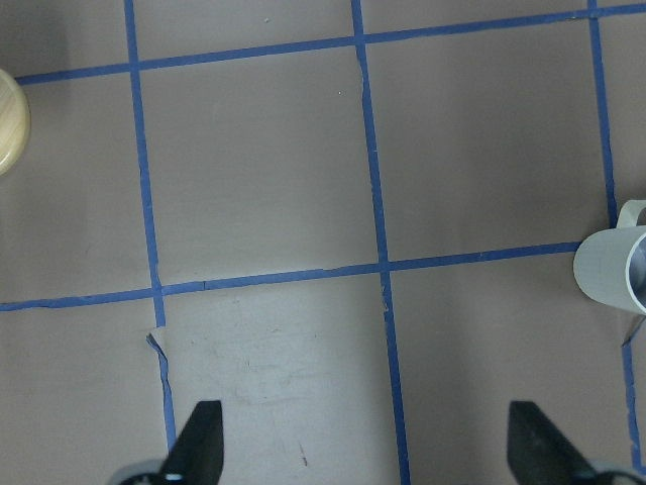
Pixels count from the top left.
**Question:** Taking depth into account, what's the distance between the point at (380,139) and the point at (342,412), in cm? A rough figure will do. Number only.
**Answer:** 29

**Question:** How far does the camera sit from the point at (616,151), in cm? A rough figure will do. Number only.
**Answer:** 49

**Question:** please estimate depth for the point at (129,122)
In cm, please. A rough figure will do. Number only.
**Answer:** 49

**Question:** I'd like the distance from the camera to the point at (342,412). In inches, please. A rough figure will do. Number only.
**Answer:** 19

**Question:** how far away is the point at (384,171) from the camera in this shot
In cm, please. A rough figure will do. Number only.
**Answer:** 49

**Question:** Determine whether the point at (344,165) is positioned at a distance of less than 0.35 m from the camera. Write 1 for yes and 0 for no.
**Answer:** 0

